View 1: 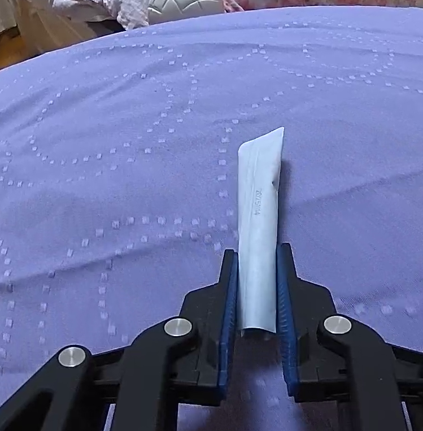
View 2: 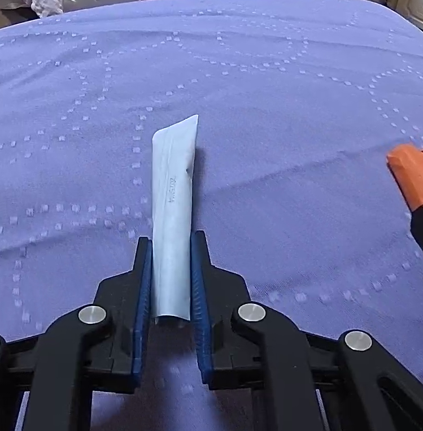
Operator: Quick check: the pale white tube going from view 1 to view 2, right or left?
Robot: left
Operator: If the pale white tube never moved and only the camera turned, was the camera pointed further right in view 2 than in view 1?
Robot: yes
